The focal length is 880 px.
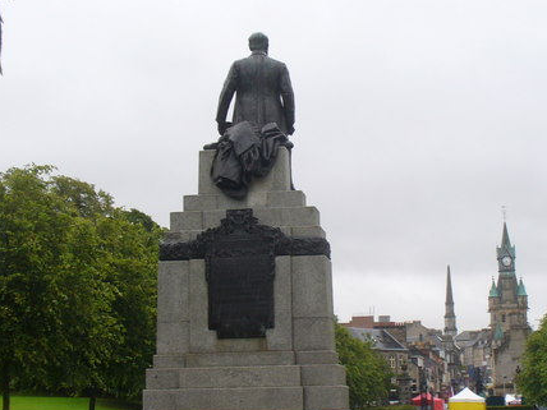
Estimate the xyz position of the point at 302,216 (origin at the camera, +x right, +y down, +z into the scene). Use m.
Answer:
(0.57, 0.23, 17.40)

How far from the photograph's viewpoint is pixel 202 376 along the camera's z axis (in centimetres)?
1647

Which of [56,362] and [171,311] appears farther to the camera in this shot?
[56,362]

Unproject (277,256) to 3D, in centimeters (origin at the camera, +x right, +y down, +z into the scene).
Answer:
(9, 99, 1706)

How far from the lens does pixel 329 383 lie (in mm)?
16261

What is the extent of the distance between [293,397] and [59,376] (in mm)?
20959

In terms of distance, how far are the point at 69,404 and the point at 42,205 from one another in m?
34.5

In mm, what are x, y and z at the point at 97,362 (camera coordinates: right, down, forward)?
(-7447, 6675, 37745)

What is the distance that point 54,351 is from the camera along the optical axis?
108ft

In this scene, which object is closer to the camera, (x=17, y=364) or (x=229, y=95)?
(x=229, y=95)

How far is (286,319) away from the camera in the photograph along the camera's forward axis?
55.1 feet

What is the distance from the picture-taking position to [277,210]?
57.4 ft

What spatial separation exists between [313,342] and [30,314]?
725 inches

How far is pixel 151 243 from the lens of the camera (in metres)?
52.1

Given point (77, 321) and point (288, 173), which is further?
point (77, 321)

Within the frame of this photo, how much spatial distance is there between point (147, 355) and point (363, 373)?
138ft

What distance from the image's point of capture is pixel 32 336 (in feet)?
107

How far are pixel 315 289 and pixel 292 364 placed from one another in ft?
4.97

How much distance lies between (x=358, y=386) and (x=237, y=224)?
2390 inches

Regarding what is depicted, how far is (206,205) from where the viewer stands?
18.1 metres

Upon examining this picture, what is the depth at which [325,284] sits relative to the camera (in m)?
16.9
